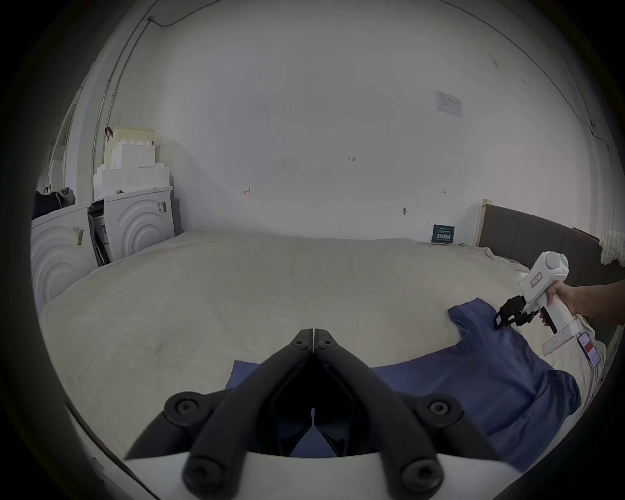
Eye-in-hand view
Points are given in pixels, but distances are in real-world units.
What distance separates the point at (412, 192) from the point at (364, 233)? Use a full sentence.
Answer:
Between the point at (412, 192) and the point at (364, 233), the distance is 39.4 centimeters.
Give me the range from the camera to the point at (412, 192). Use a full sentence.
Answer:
The point at (412, 192) lies at roughly 97.6 centimeters from the camera.
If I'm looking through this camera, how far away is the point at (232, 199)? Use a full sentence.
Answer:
The photo places the point at (232, 199) at a depth of 111.3 centimeters.
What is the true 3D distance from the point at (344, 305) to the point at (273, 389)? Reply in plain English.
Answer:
Straight-line distance, the point at (344, 305) to the point at (273, 389): 39.1 centimeters.
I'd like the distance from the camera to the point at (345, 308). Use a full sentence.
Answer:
The distance between the camera and the point at (345, 308) comes out to 41.7 centimeters.
